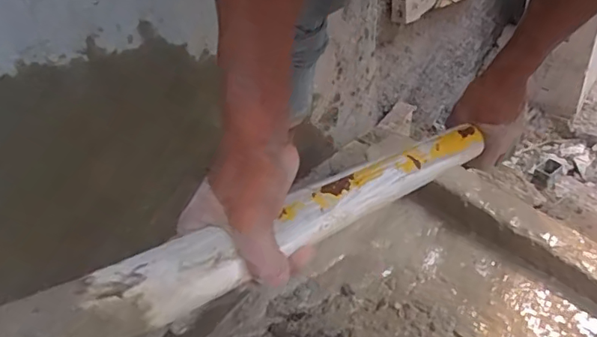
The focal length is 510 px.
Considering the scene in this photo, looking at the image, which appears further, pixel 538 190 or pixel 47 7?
pixel 538 190

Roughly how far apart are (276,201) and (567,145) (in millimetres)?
1146

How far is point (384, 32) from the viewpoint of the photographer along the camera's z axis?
104.8 centimetres

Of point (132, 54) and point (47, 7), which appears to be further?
point (132, 54)

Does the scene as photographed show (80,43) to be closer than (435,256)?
Yes

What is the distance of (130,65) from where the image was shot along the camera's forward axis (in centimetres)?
71.2

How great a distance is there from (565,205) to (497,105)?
0.67 metres

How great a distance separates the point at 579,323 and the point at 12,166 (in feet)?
2.51

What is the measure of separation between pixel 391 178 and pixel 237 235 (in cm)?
17.0

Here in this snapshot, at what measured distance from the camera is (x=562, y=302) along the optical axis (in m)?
0.72

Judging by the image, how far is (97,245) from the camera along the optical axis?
75.7 centimetres

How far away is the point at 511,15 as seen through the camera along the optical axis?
1347 millimetres

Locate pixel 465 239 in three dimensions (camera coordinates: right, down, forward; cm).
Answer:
(28.2, 12.0, 84.2)

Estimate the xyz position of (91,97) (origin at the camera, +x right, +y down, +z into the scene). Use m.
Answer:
(-0.261, -0.092, 0.694)

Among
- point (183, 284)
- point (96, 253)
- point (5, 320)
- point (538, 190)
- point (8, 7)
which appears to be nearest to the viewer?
point (5, 320)

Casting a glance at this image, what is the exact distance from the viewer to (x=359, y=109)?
107.1 centimetres

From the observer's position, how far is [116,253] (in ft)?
2.57

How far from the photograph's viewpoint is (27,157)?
26.03 inches

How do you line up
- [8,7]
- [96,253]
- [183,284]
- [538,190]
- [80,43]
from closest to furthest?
1. [183,284]
2. [8,7]
3. [80,43]
4. [96,253]
5. [538,190]

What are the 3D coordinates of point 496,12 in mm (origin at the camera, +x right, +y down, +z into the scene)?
(534, -421, 1308)

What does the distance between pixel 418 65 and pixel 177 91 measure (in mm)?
639

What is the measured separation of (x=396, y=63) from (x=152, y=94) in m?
0.59

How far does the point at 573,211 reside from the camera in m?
1.06
